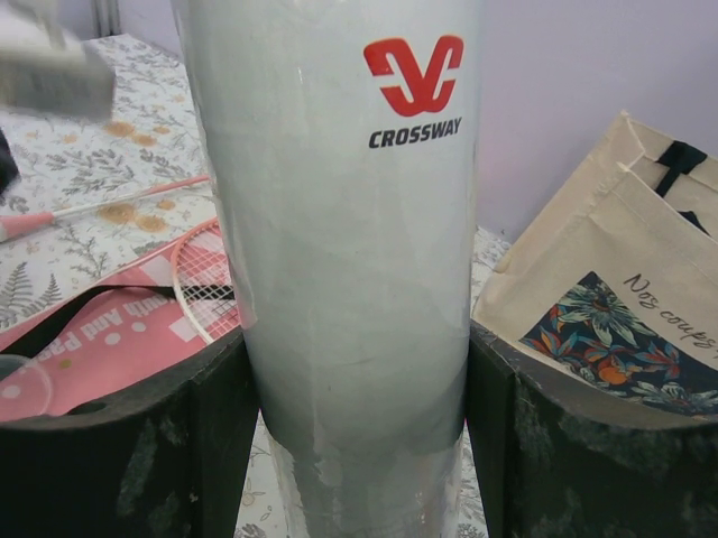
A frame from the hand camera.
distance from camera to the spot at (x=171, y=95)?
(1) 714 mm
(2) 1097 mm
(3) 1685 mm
(1)
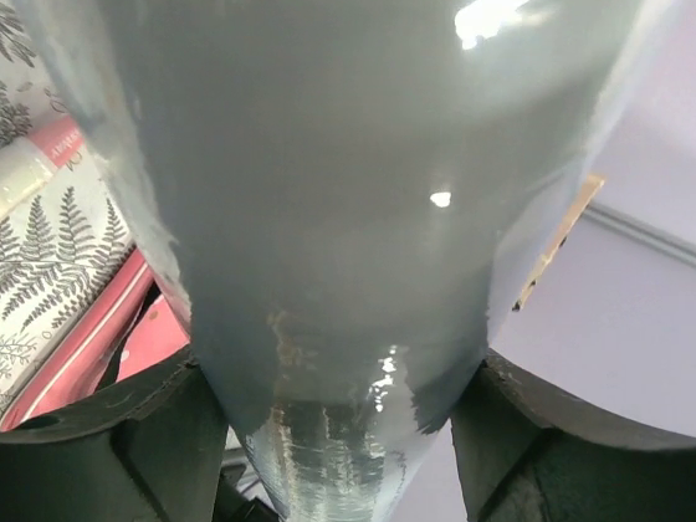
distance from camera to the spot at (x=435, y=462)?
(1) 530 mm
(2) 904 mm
(2)
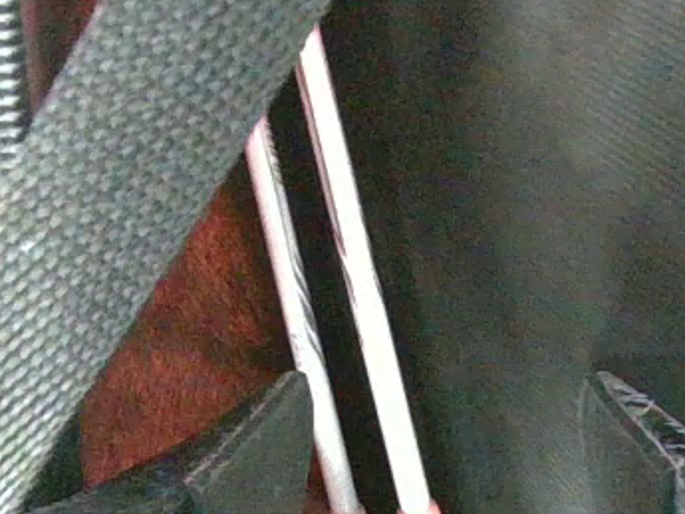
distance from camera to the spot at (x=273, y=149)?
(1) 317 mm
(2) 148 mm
(2)
